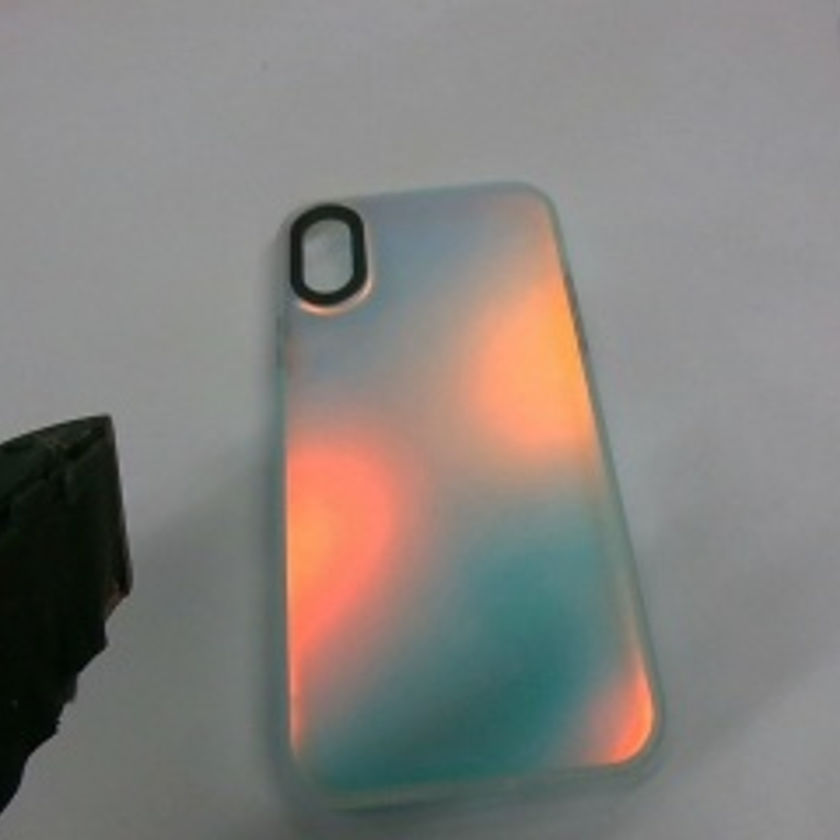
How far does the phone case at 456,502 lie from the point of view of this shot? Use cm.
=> ~16.3 cm.
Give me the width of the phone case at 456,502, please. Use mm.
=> ~76 mm.
